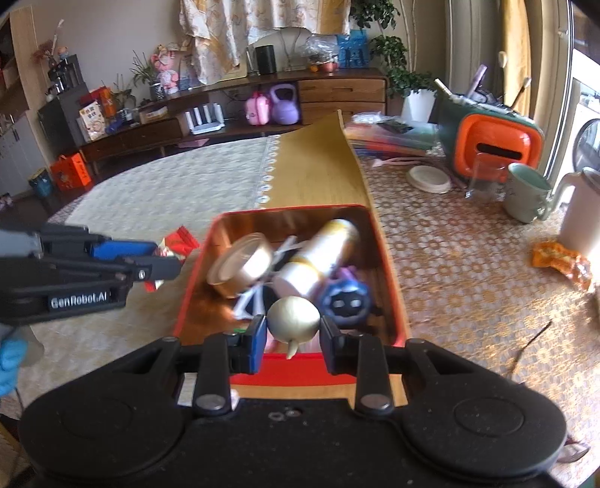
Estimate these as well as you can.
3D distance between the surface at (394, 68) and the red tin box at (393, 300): 1660 mm.
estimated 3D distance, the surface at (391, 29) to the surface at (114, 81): 2199 mm.
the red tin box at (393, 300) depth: 215 mm.
